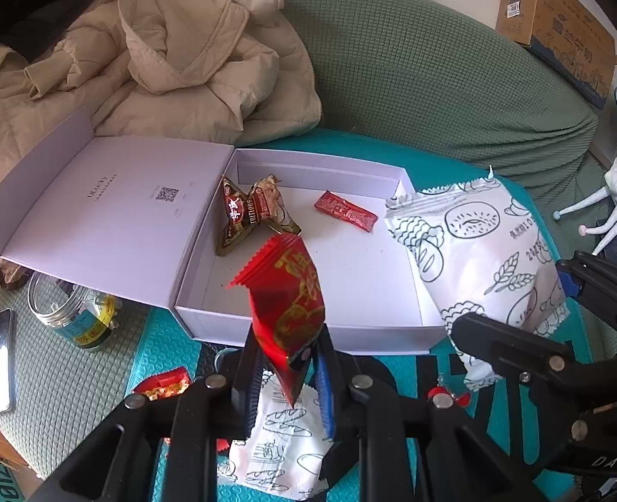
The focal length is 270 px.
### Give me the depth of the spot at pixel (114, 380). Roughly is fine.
Looks like 18 cm.

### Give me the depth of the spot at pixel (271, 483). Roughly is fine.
Looks like 13 cm.

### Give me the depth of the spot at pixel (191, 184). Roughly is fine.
Looks like 25 cm.

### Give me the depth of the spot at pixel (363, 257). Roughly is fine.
Looks like 29 cm.

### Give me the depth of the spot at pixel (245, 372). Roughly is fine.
Looks like 8 cm.

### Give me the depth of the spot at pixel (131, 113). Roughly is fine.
Looks like 28 cm.

